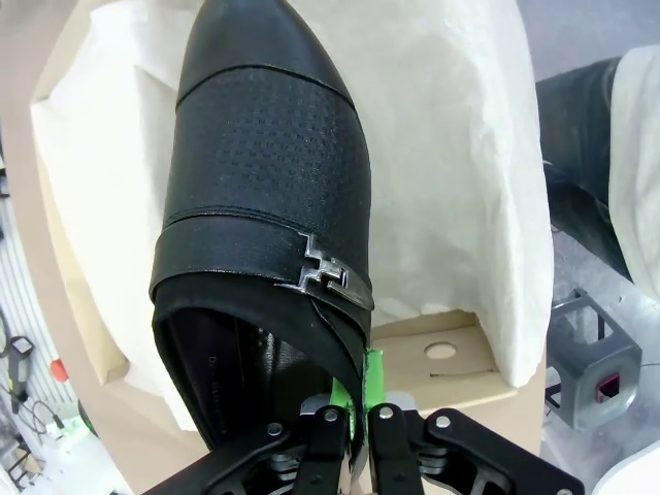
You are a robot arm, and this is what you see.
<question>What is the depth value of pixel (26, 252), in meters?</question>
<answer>About 0.381 m.</answer>
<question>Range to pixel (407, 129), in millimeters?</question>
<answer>About 260 mm.</answer>
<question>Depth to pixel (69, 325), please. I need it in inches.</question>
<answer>About 15.5 in.</answer>
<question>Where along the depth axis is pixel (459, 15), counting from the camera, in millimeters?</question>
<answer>About 172 mm.</answer>
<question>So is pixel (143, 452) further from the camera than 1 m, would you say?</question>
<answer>No.</answer>
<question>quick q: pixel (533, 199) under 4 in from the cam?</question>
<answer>No.</answer>
